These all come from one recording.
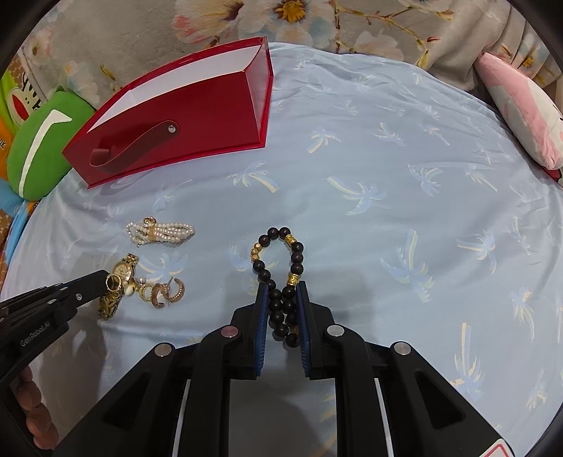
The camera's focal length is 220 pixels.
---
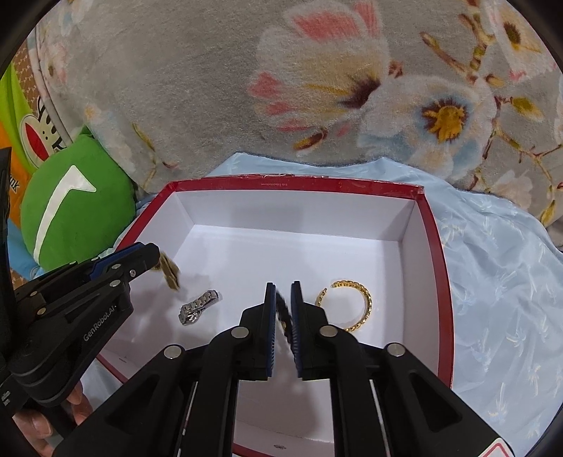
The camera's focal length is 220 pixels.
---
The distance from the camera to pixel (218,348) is 6 centimetres.
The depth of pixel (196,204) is 30 centimetres.
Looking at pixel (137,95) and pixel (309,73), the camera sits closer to pixel (309,73).
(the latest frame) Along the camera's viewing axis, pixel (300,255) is 27 centimetres out.
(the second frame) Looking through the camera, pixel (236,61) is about 20 centimetres away.
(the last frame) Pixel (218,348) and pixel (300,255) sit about 21 centimetres from each other.
